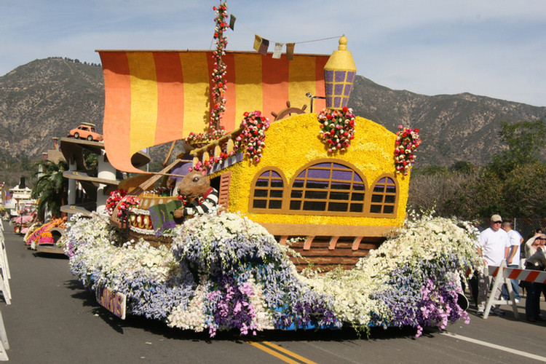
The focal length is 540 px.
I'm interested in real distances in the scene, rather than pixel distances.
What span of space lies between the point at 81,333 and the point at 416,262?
4688 millimetres

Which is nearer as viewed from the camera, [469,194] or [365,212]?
[365,212]

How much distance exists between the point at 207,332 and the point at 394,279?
2658mm

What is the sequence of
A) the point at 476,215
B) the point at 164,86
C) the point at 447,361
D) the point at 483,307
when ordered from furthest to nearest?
the point at 476,215 → the point at 164,86 → the point at 483,307 → the point at 447,361

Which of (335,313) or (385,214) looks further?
(385,214)

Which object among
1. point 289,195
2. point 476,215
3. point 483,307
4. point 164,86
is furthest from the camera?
point 476,215

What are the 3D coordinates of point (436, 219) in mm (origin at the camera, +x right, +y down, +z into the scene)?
(2410, 553, 7902)

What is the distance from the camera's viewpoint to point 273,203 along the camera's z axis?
7.74 meters

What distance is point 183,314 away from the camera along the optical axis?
663 centimetres

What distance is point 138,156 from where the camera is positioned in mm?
23359

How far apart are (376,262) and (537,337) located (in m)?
2.72

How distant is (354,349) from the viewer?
6809 mm

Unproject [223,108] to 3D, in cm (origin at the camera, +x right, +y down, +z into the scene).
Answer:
(-120, -180, 1305)

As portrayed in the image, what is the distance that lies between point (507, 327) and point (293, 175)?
4.45 meters

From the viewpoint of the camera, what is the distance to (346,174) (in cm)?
806

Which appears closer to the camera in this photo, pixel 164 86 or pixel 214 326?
pixel 214 326

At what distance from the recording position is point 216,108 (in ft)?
42.9

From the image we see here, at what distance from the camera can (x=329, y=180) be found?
7996mm

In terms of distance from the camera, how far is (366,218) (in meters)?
8.24

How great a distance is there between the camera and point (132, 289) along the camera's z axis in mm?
7090

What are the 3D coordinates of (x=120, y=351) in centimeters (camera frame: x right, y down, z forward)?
(-182, 202, 638)

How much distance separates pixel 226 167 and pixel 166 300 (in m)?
2.26

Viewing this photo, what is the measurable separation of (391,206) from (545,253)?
11.1ft
